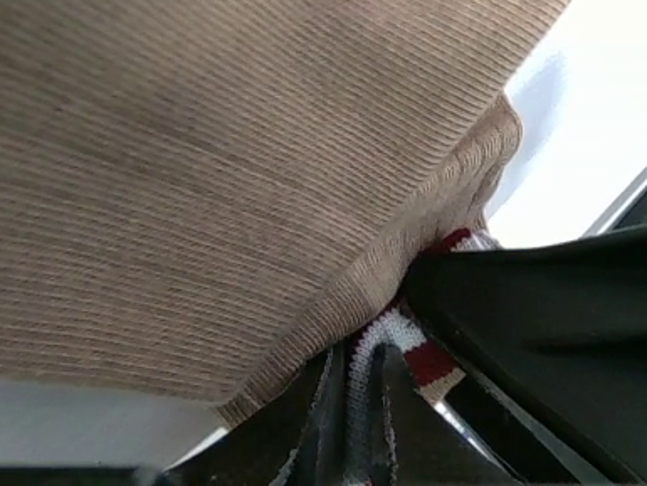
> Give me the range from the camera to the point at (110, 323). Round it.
roughly 9 cm
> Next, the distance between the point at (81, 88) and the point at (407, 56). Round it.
roughly 5 cm
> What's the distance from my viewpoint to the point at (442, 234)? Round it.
roughly 15 cm
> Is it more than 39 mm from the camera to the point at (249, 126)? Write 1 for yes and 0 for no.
1
